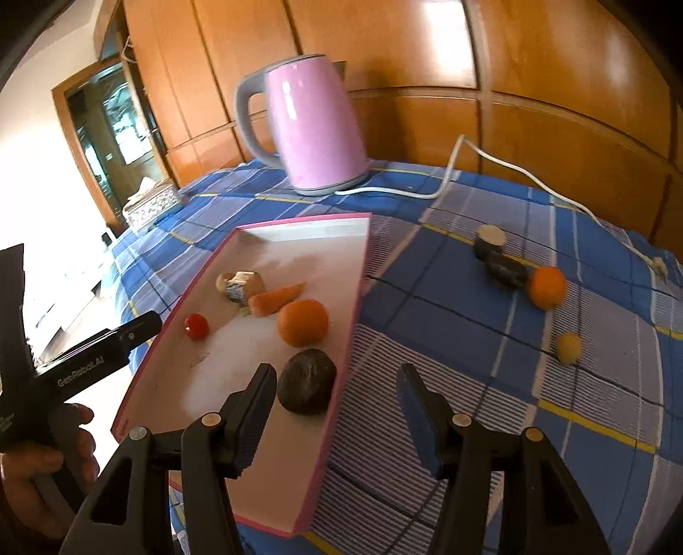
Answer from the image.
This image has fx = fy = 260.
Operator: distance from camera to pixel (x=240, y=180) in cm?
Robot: 62.8cm
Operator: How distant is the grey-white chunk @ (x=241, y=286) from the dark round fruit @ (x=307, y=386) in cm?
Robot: 12.1cm
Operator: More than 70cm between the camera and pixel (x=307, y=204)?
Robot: nope
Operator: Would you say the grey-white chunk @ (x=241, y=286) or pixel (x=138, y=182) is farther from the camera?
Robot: pixel (x=138, y=182)
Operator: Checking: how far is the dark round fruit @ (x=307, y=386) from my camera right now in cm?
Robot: 15.8cm
